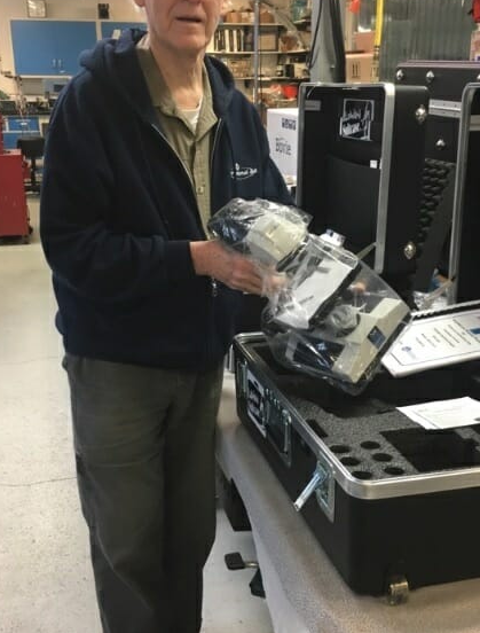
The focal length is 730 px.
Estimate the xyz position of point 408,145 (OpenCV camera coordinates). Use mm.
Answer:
(288, -293, 1256)

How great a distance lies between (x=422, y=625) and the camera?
2.62ft

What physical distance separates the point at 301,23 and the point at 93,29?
3.42 meters

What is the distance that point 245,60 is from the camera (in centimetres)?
1043

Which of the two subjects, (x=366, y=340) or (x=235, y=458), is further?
(x=235, y=458)

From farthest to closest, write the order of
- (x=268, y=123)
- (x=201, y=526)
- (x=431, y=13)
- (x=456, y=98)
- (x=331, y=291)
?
(x=431, y=13) → (x=268, y=123) → (x=456, y=98) → (x=201, y=526) → (x=331, y=291)

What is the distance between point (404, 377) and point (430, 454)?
17 centimetres

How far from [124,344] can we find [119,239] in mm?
195

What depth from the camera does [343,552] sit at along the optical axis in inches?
33.3

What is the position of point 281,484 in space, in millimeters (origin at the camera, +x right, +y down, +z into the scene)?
(63, 256, 1111)

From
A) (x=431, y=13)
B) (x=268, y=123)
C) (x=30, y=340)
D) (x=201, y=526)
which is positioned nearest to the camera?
(x=201, y=526)

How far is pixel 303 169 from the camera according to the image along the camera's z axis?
63.3 inches

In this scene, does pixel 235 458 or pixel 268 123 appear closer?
pixel 235 458

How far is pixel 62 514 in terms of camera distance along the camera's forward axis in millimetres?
2401

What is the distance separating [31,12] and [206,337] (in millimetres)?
11302

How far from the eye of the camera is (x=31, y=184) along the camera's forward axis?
895 centimetres

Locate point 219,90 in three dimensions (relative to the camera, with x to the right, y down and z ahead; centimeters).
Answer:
(-4, -40, 131)

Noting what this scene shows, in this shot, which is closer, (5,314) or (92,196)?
(92,196)

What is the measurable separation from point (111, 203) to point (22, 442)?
198cm

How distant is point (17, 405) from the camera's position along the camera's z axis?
10.6 feet

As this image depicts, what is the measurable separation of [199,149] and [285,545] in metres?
0.68

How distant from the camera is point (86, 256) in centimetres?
111

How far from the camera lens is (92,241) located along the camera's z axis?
111 centimetres
